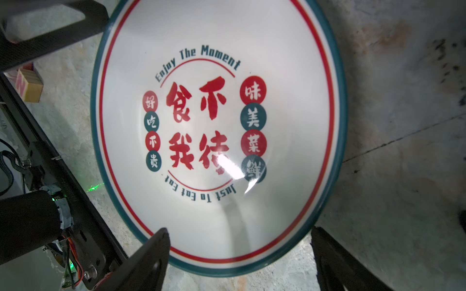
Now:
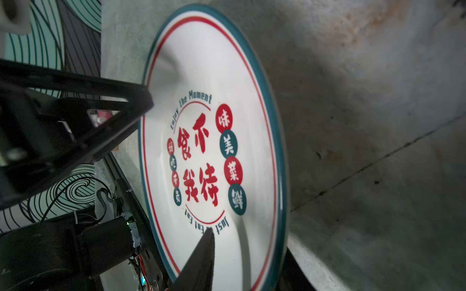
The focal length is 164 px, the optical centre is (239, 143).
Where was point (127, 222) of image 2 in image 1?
[53, 198]
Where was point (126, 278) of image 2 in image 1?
[34, 269]
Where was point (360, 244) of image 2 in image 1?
[333, 219]
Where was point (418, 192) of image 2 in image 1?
[383, 181]
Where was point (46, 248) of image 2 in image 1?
out of view
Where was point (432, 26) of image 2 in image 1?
[419, 60]
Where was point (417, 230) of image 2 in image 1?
[376, 208]
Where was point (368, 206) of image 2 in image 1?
[346, 189]
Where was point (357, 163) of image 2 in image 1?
[345, 154]
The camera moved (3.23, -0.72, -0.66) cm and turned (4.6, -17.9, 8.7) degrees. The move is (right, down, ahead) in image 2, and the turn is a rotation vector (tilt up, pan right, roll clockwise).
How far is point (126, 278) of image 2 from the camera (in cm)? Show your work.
Same point in image 1: (34, 269)
Lens distortion: small, but non-square pixels can throw off triangulation
Depth by eye ≈ 35.7 cm
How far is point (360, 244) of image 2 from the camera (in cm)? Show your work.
Same point in image 1: (333, 219)
Lens distortion: small, but non-square pixels can throw off triangulation
Depth by eye ≈ 8.1 cm
